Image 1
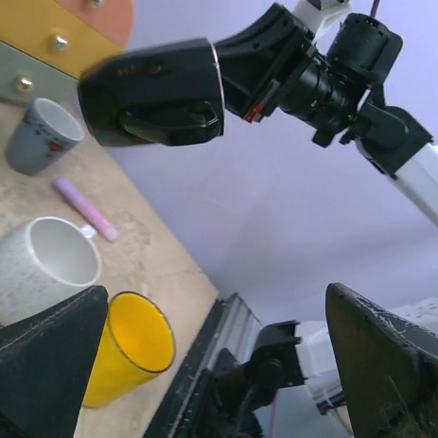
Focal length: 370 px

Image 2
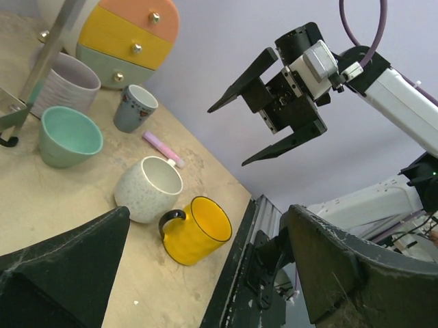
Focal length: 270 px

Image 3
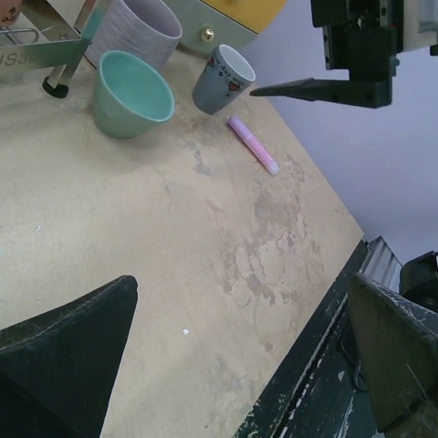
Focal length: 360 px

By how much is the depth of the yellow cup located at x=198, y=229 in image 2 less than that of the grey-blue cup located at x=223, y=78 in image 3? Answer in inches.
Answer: 4.2 inches
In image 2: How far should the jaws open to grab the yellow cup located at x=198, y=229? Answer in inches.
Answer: 4.6 inches
